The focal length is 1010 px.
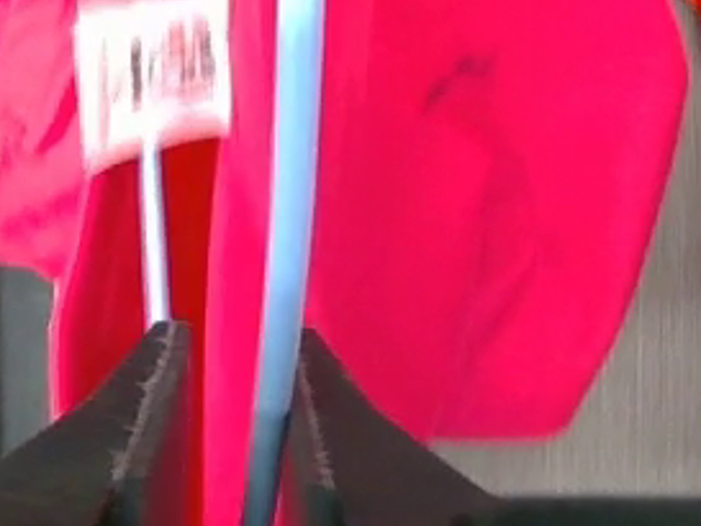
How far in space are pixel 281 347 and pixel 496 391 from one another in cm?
26.2

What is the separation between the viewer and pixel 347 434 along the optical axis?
0.329 feet

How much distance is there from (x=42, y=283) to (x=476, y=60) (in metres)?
0.19

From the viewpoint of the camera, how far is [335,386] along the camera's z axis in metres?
0.12

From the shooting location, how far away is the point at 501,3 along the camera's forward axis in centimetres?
35.2

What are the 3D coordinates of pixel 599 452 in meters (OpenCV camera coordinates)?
(0.097, 0.074, 0.410)

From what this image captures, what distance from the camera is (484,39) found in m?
0.35

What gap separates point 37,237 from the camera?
373 millimetres

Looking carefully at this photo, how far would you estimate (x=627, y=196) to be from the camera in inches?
14.94

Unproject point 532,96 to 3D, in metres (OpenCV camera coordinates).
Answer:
(0.064, -0.060, 0.365)

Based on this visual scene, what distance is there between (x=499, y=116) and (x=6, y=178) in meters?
0.19

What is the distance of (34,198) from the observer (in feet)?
1.23

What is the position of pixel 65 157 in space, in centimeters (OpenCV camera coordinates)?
(-11.0, -4.1, 37.7)

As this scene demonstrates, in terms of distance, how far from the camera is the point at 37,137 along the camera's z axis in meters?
0.37

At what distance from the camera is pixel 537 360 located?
38.3 cm

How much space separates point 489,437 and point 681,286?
9.8 cm
